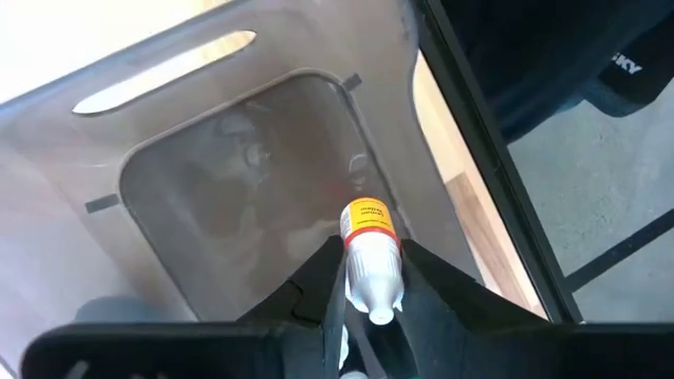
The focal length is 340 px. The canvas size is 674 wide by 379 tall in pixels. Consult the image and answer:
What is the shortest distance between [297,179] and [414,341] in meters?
0.106

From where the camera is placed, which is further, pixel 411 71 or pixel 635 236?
pixel 635 236

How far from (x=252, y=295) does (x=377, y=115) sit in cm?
11.5

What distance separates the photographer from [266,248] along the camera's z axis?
177mm

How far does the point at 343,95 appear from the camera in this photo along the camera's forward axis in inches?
6.74

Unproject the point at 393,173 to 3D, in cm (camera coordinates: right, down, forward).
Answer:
(2.8, -1.0, 18.2)

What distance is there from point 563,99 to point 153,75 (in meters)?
0.398

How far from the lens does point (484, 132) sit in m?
0.187

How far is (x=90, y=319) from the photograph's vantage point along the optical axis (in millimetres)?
167

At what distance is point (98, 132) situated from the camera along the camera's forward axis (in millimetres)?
155

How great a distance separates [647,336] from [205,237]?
168mm

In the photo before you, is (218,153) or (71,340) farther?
(218,153)

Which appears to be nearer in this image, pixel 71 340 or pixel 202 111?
pixel 71 340

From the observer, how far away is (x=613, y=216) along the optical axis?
1.147m

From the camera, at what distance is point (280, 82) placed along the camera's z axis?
0.165 meters

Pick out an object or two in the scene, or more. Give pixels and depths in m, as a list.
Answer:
- translucent grey plastic tray (190,180): 0.165 m
- yellow-orange label (370,215): 0.110 m

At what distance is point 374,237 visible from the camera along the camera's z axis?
0.101 metres

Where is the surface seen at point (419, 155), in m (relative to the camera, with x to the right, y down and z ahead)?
(0.043, -0.020, 0.182)
